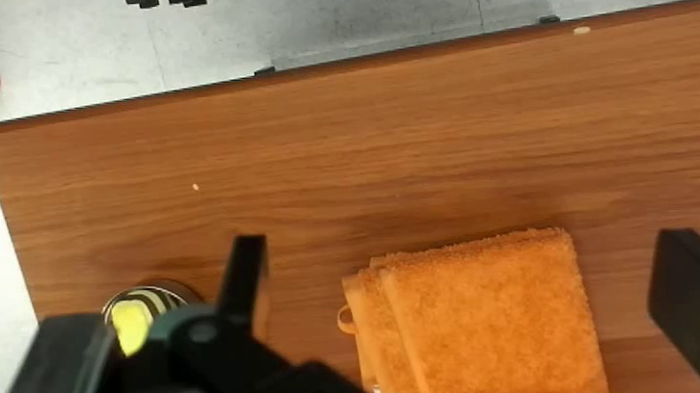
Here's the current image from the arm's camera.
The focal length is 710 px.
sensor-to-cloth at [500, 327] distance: 543 millimeters
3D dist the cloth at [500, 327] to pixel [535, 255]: 65 millimeters
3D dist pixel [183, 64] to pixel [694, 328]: 1274 millimeters
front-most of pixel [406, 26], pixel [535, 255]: Pixel [535, 255]
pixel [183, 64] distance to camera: 1329 millimeters
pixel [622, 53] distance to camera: 492 millimeters
